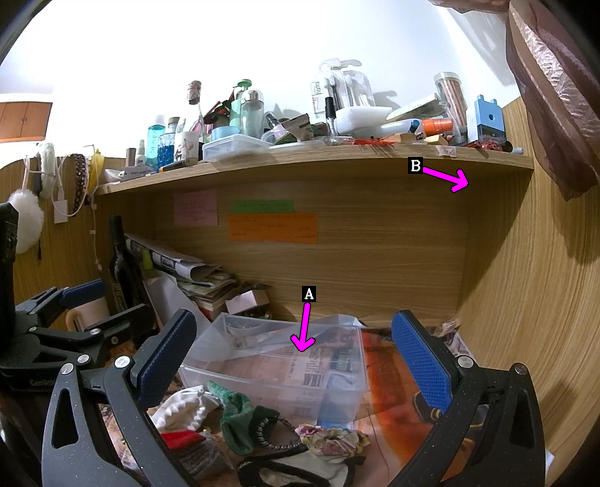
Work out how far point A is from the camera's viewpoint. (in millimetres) 420 millimeters
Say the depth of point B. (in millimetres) 347 millimeters
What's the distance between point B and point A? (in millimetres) 458 millimeters
